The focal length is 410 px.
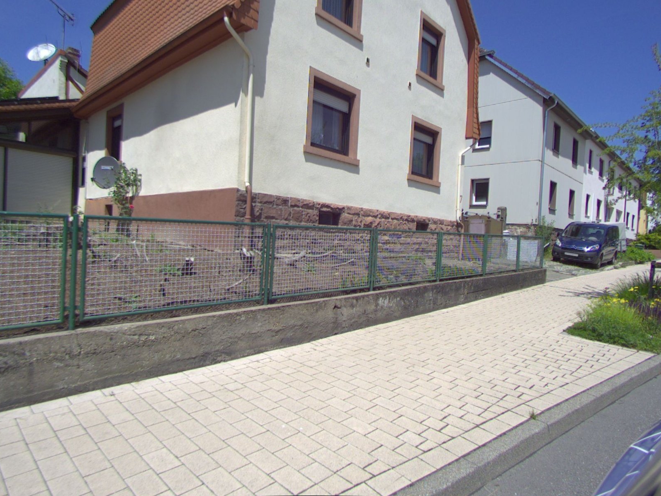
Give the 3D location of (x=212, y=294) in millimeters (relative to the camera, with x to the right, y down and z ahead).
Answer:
(-1289, 493, 4432)

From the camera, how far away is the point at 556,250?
1874 cm

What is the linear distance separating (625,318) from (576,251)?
533 inches

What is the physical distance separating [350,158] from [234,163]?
3.03 meters

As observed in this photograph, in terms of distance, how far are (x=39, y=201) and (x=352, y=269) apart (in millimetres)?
12103

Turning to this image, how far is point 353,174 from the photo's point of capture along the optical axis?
9.67m

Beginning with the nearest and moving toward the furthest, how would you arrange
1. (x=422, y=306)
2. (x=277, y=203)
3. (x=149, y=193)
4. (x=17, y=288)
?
(x=17, y=288), (x=422, y=306), (x=277, y=203), (x=149, y=193)

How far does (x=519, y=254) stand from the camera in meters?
12.5

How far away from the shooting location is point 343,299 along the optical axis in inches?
217

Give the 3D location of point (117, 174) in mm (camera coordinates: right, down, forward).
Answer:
(-5395, -1785, 10142)

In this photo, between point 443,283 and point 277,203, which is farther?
point 277,203

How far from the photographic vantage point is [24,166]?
42.4 ft

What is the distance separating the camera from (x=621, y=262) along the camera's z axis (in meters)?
20.8

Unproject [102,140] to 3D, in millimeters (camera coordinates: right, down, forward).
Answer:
(-7048, -3191, 12371)

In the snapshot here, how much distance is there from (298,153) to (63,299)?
553 cm

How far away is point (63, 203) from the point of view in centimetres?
1378

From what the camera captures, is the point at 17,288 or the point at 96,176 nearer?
the point at 17,288

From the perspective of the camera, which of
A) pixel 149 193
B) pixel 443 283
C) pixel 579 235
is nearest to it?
pixel 443 283

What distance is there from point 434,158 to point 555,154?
11582mm

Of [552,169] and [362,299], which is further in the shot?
[552,169]

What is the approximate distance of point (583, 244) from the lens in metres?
18.1

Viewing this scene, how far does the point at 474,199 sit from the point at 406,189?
37.7ft

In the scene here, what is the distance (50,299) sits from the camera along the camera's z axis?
11.7ft
